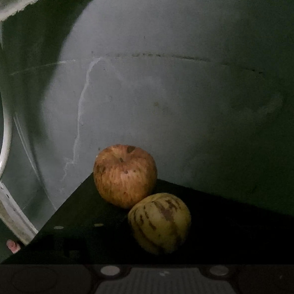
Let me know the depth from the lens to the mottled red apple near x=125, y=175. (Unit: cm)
roughly 16.2 centimeters
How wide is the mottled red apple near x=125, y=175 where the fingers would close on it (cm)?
roughly 6.4 centimeters
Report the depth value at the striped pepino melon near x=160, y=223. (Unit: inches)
roughly 5.0 inches
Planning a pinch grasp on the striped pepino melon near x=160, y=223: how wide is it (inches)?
roughly 1.9 inches
